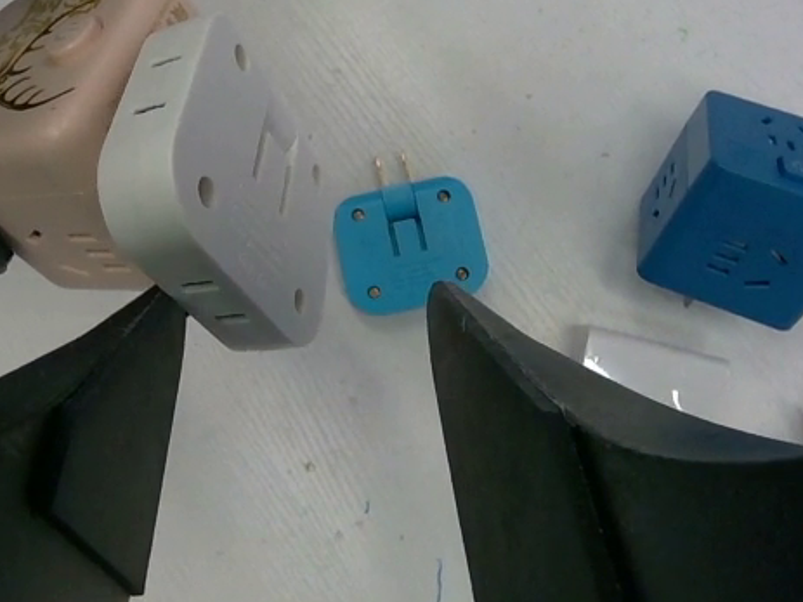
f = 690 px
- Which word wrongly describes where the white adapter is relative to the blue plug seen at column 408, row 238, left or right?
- right
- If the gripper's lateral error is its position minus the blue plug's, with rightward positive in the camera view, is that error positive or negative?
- negative
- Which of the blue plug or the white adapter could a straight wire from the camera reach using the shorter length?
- the white adapter
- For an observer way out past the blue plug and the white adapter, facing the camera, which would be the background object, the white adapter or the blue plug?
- the white adapter
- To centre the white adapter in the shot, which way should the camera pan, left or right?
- left
